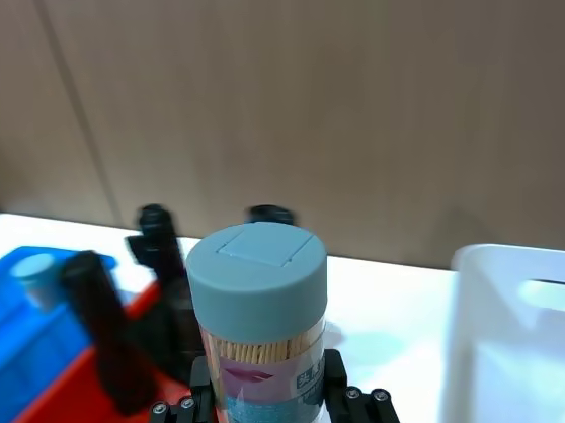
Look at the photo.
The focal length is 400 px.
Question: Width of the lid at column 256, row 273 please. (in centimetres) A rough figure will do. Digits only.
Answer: 4

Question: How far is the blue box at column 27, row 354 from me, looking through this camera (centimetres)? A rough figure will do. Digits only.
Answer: 39

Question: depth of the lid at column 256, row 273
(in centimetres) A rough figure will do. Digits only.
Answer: 11

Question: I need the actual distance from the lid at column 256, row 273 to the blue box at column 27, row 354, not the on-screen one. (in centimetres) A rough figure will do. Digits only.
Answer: 37

